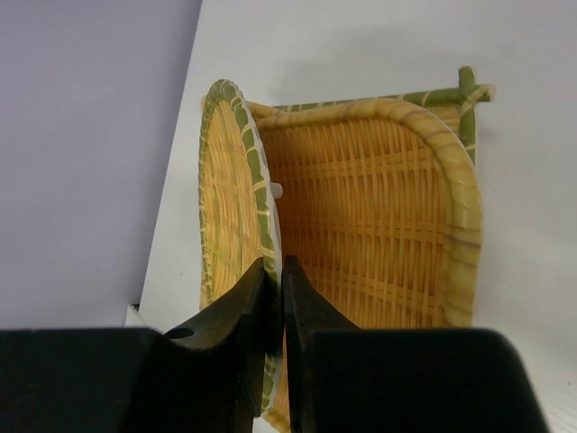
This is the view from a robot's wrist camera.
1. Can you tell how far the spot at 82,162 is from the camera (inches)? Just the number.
19.3
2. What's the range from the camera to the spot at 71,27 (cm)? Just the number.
42.4
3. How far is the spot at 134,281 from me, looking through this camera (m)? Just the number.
0.615
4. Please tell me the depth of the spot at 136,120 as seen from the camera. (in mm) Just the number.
511
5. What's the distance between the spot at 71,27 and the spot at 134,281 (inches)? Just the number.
15.3
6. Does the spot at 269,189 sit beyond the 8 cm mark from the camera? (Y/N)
Y
